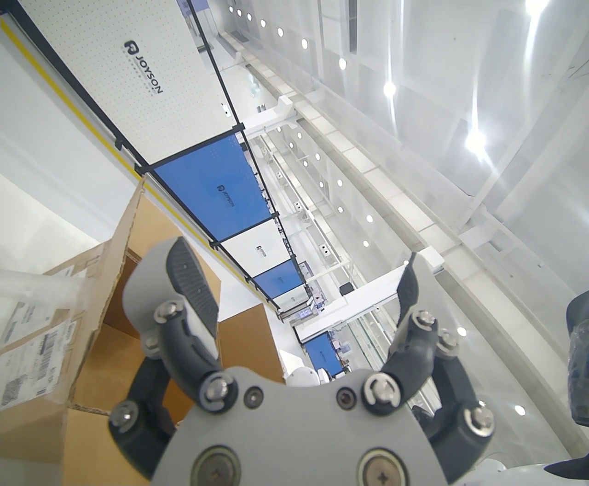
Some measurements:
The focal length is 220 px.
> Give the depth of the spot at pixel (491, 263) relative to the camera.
About 4491 mm.
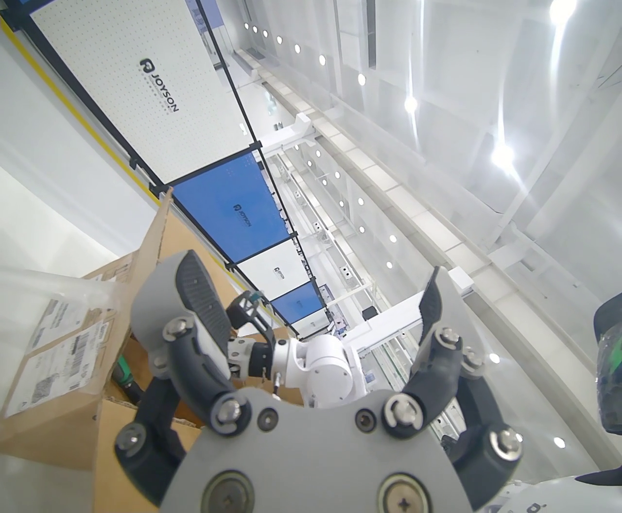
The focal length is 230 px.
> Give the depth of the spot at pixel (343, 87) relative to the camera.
About 6322 mm.
